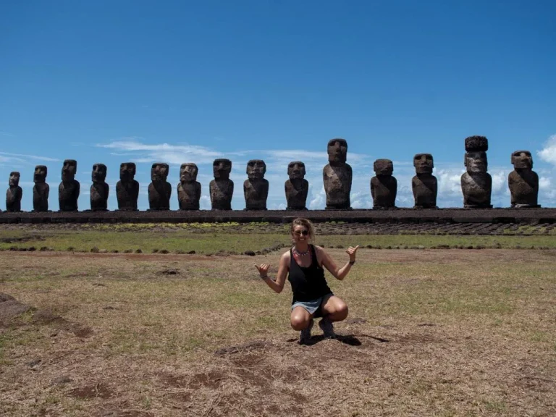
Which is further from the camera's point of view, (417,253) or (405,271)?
(417,253)

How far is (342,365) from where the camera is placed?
4.43 metres

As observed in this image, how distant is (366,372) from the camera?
169 inches

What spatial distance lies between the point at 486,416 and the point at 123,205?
108 ft

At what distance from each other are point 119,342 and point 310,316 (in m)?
1.69

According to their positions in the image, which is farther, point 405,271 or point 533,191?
point 533,191

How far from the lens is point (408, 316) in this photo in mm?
6277

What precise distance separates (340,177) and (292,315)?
79.4 ft

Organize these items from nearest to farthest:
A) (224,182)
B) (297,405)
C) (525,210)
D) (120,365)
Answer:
(297,405) < (120,365) < (525,210) < (224,182)

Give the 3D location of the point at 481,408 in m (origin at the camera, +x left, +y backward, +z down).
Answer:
(-1.23, -3.64, 1.21)

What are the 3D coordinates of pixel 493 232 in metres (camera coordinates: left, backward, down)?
(-7.08, -19.86, 0.77)

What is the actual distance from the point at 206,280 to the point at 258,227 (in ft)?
51.4

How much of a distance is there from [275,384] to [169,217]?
2576 cm

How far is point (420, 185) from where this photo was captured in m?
28.5

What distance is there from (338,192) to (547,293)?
2186 cm

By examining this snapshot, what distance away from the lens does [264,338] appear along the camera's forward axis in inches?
211

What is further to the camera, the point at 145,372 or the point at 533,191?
the point at 533,191

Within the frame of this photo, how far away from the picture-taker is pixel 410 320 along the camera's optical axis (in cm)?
605

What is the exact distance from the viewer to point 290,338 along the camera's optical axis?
5348 millimetres

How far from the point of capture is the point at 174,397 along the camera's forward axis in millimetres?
3891

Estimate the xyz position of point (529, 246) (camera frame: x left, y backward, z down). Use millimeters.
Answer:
(-6081, -14594, 919)

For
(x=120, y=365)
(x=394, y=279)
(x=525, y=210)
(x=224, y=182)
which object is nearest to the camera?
(x=120, y=365)

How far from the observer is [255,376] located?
429 centimetres
